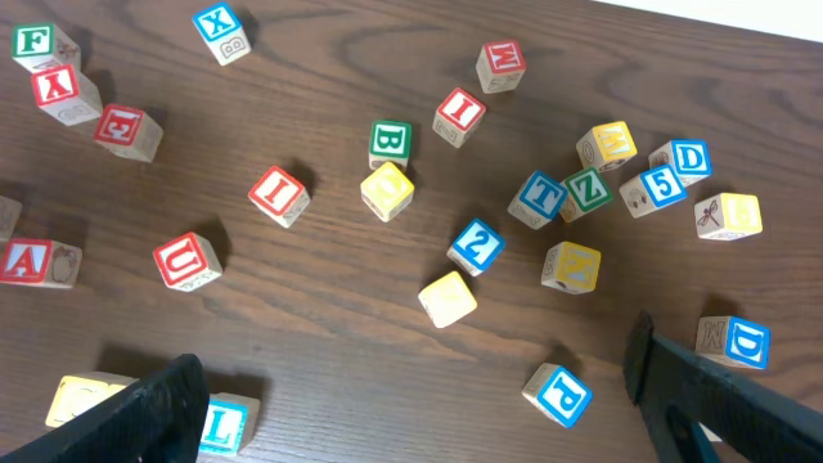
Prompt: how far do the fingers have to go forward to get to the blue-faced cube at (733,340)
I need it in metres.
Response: 0.170 metres ahead.

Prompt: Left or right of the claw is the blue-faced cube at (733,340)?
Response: I'm going with right.

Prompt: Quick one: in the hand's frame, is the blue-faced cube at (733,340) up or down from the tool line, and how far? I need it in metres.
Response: The gripper should go 0.127 metres down.

